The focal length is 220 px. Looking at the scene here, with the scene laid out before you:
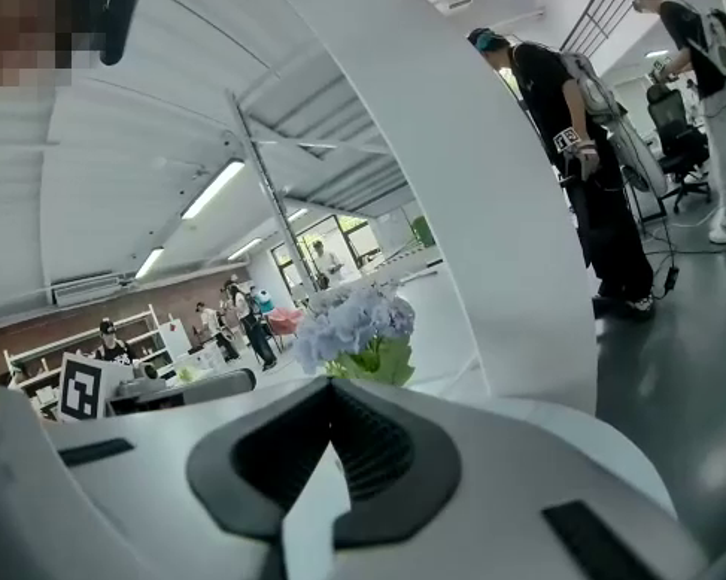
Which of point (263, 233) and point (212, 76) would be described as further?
point (263, 233)

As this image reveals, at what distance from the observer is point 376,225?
4.172 metres

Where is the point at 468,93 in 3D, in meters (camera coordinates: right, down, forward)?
(0.200, -0.336, 0.298)

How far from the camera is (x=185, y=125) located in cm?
132.7

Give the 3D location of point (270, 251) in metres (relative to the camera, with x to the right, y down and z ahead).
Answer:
(-1.591, -0.656, 3.626)

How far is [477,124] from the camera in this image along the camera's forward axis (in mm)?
314

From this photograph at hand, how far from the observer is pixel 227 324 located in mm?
3640

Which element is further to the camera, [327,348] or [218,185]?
[218,185]

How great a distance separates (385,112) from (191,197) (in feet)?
10.625

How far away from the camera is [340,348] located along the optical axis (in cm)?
21.8

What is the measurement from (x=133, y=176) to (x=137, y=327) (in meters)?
3.069

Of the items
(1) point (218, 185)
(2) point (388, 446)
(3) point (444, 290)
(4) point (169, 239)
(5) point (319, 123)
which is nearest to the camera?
(2) point (388, 446)

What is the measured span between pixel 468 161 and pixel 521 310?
281mm

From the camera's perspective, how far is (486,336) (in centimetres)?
41.7

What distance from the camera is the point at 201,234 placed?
3.254m

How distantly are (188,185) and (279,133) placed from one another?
2160 millimetres

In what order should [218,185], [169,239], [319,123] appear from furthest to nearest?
[169,239] > [218,185] > [319,123]

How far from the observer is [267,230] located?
3.690m

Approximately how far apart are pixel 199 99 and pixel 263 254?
8.883ft

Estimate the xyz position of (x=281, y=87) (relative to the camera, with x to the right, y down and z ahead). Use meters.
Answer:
(-0.313, -0.827, 0.663)

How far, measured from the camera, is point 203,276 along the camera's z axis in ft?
12.132

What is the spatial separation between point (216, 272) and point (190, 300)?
759 mm

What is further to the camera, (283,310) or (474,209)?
(283,310)
